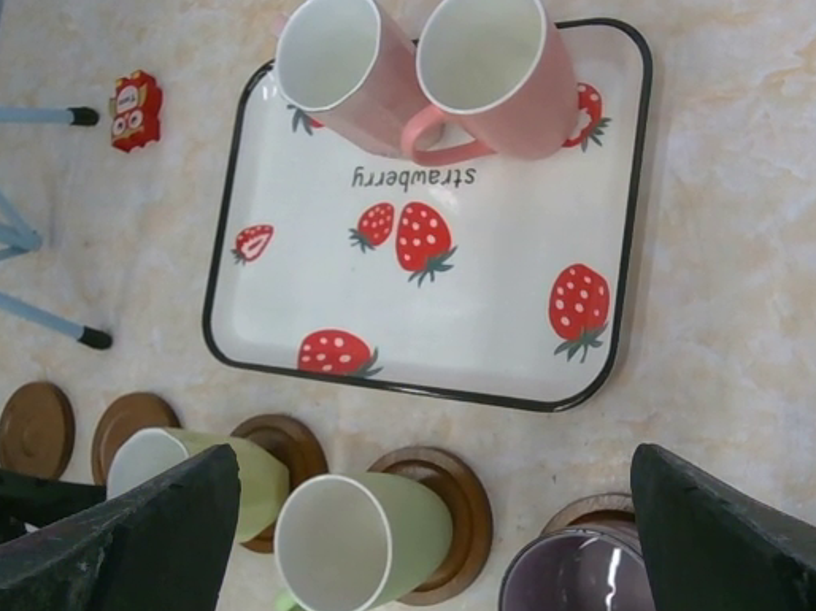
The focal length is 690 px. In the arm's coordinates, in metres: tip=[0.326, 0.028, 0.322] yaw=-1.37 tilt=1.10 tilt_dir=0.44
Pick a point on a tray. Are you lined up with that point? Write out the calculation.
Tray: pixel (478, 319)
Spot straight below the gripper: (658, 477)
Gap right in the picture ≈ -0.117 m
Gap up in the picture ≈ 0.112 m
Picture right, in the arm's axes = (cos(yaw), sin(yaw)) = (cos(-1.37), sin(-1.37)) = (0.199, -0.980)
Picture up, in the arm's axes = (-sin(yaw), cos(yaw)) = (0.980, 0.199)
Move = gap right · picture right + gap up · picture up = -0.117 · (0.199, -0.980) + 0.112 · (0.980, 0.199) = (0.086, 0.137) m
New position = tip + move = (0.326, 0.028) + (0.086, 0.137) = (0.412, 0.165) m
Length of the move = √(0.086² + 0.137²) = 0.162 m
Lined up (within 0.02 m)? 0.162 ≥ 0.02, so no
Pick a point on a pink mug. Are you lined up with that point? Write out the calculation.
Pink mug: pixel (492, 57)
Spot straight below the gripper: (658, 477)
Gap right in the picture ≈ -0.071 m
Gap up in the picture ≈ 0.252 m
Picture right, in the arm's axes = (cos(yaw), sin(yaw)) = (cos(-1.37), sin(-1.37)) = (0.199, -0.980)
Picture up, in the arm's axes = (-sin(yaw), cos(yaw)) = (0.980, 0.199)
Move = gap right · picture right + gap up · picture up = -0.071 · (0.199, -0.980) + 0.252 · (0.980, 0.199) = (0.233, 0.120) m
New position = tip + move = (0.326, 0.028) + (0.233, 0.120) = (0.559, 0.148) m
Length of the move = √(0.233² + 0.120²) = 0.262 m
Lined up (within 0.02 m)? 0.262 ≥ 0.02, so no
